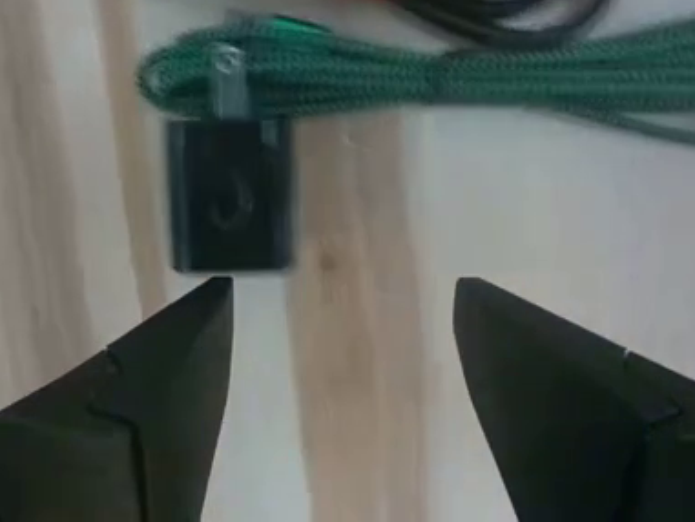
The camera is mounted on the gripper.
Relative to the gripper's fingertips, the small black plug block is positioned 0.02 metres to the left, 0.01 metres up and 0.04 metres forward.
